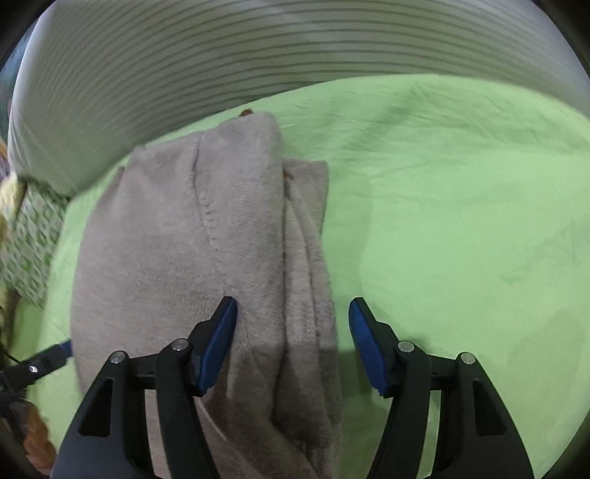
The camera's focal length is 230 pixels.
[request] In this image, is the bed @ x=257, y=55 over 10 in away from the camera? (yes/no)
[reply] No
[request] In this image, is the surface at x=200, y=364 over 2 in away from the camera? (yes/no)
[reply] Yes
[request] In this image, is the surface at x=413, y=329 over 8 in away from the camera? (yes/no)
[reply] No
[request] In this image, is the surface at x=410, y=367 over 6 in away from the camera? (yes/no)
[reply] No
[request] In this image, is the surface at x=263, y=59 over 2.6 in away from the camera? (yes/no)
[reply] Yes
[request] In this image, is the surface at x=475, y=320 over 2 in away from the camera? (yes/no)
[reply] Yes
